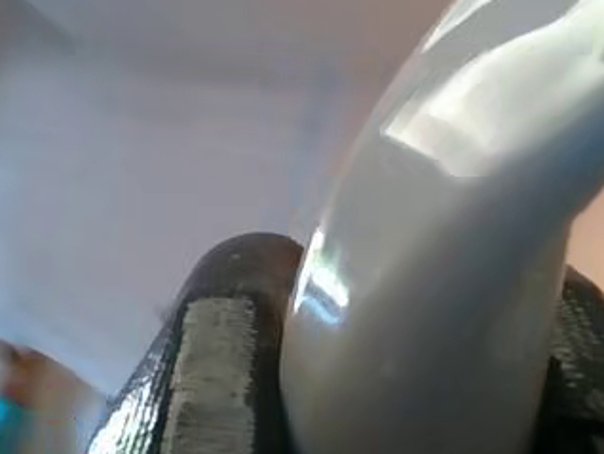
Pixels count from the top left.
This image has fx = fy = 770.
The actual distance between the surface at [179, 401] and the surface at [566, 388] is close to 3.1 centimeters.
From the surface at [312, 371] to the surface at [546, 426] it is 2.0 centimeters.
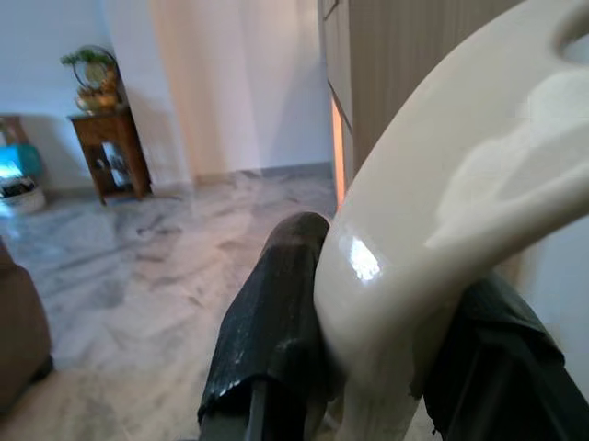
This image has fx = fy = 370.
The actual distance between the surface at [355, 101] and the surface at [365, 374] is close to 91.9 centimeters.
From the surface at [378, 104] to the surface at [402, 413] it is 90.4 centimeters.
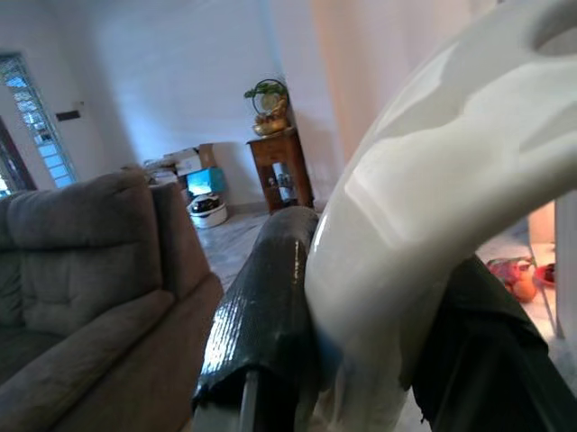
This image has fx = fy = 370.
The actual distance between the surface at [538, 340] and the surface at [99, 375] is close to 113.0 centimeters.
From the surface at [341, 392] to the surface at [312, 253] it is 2.7 centimeters.
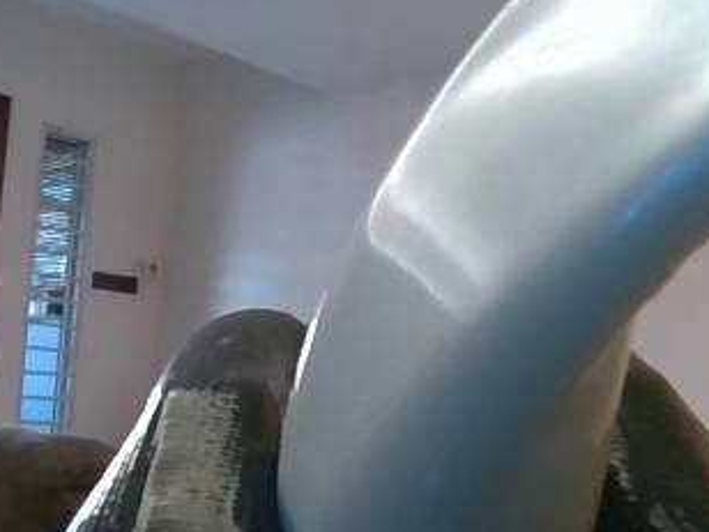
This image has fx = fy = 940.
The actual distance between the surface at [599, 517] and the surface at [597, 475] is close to 0.4 centimeters.
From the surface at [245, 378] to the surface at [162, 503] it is 1.2 centimeters.
